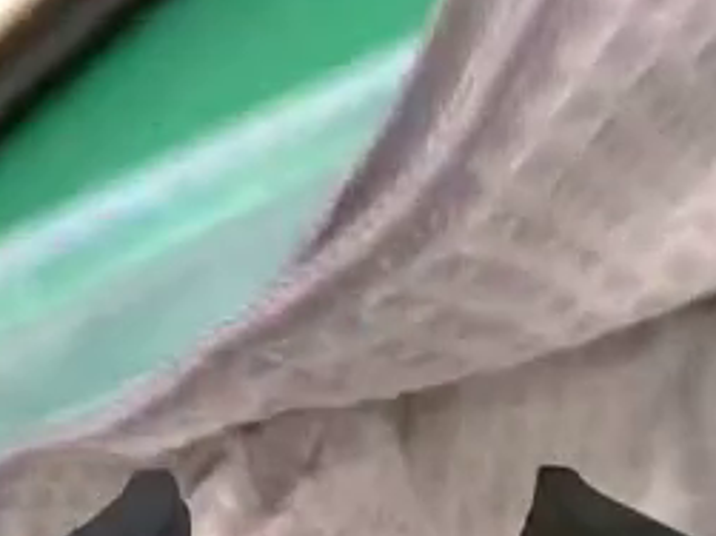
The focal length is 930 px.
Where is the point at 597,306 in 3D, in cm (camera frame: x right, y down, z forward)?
(3.5, 0.6, 14.2)

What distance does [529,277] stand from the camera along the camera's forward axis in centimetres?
13.5

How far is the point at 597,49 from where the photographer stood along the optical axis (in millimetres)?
119

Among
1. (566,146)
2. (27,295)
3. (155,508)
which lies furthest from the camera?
(27,295)

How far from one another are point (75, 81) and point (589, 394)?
0.198m

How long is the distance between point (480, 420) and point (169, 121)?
6.57 inches

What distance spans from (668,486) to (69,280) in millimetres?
181

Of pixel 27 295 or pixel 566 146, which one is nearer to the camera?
pixel 566 146

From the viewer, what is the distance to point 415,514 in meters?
0.155

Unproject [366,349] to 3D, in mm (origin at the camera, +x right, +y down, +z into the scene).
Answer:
(1, 12, 137)

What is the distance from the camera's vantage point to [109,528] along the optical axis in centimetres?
8.4

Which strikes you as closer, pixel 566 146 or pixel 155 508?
pixel 155 508

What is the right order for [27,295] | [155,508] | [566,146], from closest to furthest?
[155,508] → [566,146] → [27,295]

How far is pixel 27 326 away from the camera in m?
0.263

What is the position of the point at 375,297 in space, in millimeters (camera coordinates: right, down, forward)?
(2, 4, 131)

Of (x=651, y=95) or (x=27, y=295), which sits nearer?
(x=651, y=95)

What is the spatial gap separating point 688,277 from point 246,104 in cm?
17.7

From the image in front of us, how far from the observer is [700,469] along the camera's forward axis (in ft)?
0.484

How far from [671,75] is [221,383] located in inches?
2.97

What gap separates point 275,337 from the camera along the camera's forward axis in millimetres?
134

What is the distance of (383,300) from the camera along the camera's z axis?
132mm

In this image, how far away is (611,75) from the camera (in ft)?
0.399

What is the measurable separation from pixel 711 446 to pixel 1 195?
0.215 m
